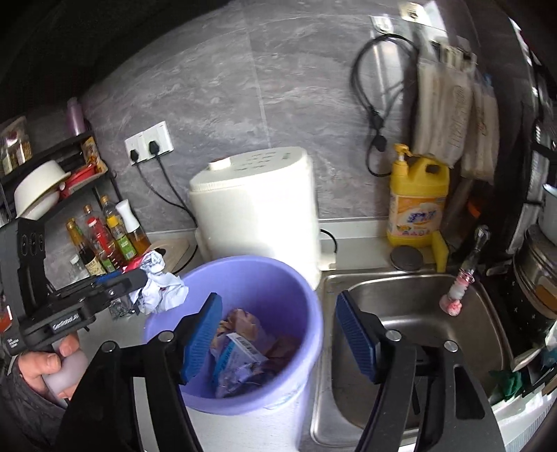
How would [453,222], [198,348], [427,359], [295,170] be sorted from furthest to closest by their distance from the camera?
1. [453,222]
2. [295,170]
3. [198,348]
4. [427,359]

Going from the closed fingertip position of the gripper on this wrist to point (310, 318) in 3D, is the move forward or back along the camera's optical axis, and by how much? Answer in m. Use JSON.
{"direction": "forward", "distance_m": 0.051}

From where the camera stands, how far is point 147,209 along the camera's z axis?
0.612m

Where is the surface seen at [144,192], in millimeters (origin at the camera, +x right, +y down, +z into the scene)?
(-428, -144, 576)

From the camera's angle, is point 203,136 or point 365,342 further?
point 203,136

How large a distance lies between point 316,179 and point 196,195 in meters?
0.289

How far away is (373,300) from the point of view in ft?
1.409

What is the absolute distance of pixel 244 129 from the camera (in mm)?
436

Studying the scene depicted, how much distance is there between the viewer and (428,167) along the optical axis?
356 mm

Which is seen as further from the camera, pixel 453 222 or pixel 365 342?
pixel 453 222

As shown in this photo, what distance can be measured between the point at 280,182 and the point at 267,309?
175 millimetres

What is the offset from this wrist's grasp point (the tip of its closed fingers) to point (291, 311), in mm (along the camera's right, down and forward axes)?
(15, 54, 122)

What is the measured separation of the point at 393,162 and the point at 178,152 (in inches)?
20.35

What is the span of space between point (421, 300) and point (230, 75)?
67.9cm

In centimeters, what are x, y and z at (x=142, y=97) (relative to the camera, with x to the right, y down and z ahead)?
(-36.9, -38.2, 39.6)

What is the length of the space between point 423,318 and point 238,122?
2.154ft

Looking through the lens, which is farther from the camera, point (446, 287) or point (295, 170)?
point (446, 287)

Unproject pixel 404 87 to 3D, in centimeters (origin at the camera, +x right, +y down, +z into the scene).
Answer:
(26.5, -31.9, 30.8)

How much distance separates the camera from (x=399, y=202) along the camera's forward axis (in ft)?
1.301

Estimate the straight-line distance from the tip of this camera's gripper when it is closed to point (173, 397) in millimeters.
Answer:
90

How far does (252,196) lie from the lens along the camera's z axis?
27.6 cm

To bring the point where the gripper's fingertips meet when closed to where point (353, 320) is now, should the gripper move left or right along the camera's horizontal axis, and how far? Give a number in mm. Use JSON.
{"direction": "right", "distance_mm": 35}

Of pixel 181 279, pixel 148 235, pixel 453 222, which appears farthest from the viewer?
pixel 148 235

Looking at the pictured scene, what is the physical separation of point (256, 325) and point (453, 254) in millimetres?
471

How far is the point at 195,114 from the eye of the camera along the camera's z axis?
0.424 meters

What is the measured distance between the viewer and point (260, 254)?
32.3cm

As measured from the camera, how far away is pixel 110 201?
57.2 centimetres
